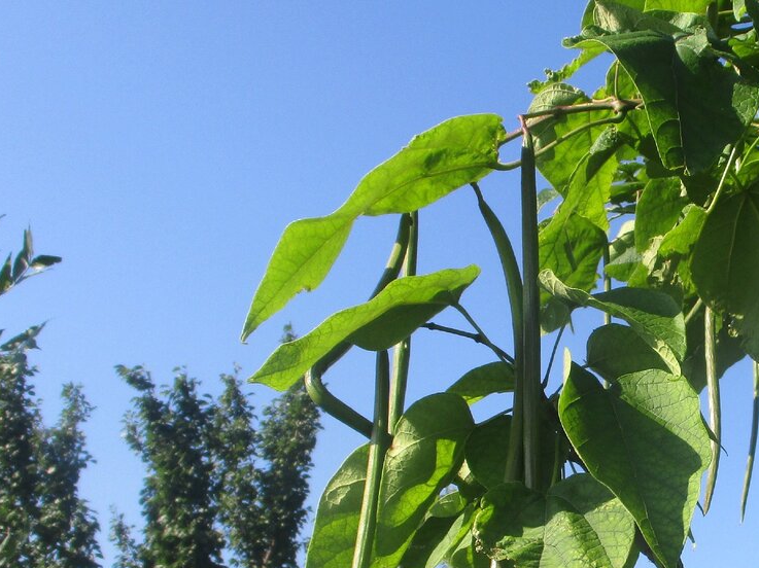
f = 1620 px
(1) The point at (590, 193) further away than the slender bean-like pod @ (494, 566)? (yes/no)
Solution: yes
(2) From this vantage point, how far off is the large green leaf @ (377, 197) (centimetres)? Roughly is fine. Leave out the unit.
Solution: 90
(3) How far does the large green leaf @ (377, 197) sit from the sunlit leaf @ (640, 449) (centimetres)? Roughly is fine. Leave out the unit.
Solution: 21
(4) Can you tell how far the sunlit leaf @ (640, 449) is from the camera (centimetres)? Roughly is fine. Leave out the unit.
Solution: 83
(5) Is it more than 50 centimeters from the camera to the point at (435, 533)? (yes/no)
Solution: yes
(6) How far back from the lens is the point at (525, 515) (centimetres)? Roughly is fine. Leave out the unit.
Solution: 83
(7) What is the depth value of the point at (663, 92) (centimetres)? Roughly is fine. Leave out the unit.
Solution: 92
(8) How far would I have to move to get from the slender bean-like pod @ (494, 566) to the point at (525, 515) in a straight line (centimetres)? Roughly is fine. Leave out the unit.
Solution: 4
